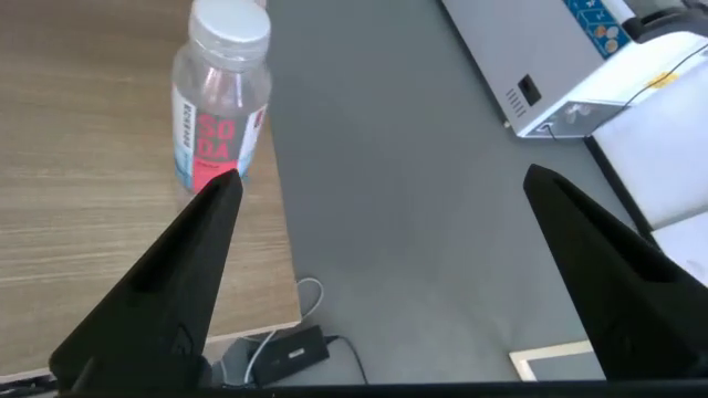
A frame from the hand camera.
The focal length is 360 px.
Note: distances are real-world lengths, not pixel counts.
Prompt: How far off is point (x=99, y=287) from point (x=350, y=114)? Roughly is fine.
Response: 1291 millimeters

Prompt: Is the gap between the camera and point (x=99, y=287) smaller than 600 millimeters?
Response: yes

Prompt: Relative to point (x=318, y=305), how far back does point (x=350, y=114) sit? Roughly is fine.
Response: 431 millimeters

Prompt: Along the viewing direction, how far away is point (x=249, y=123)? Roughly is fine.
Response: 230 millimeters

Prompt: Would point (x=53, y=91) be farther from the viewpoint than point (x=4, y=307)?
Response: yes

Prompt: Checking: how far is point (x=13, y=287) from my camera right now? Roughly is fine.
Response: 253 millimeters

